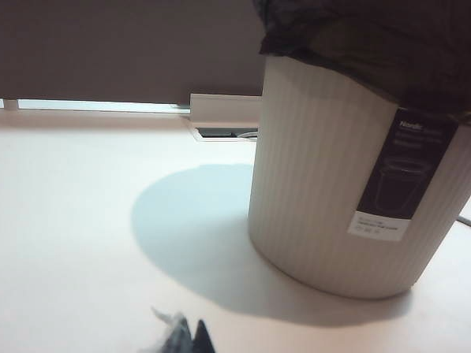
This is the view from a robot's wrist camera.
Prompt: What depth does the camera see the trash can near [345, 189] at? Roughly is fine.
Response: approximately 0.27 meters

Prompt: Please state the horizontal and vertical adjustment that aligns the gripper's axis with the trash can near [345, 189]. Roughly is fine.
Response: right: 0.10 meters / down: 0.05 meters

